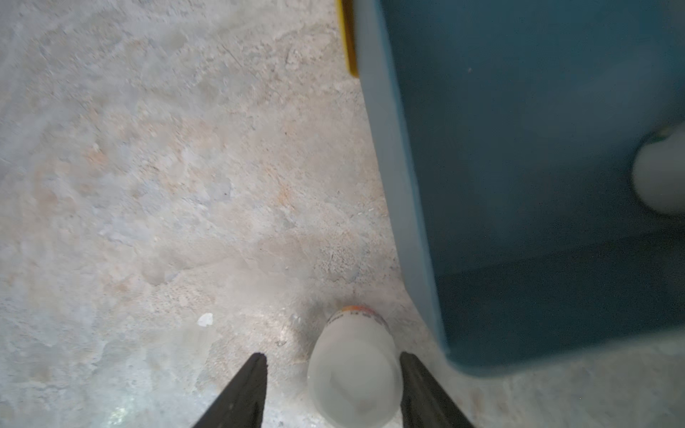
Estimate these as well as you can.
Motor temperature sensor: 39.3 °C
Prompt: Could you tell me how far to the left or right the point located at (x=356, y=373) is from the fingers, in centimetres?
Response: 0.7 centimeters to the right

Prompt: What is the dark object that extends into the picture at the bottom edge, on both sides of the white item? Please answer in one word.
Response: Gripper

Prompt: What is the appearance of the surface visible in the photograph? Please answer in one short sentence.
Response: The surface is pale and mottled, resembling stone or concrete.

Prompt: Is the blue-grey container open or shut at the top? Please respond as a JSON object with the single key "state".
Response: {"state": "open"}

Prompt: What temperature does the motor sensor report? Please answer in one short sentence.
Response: The motor temperature sensor reports 39.3 °C.

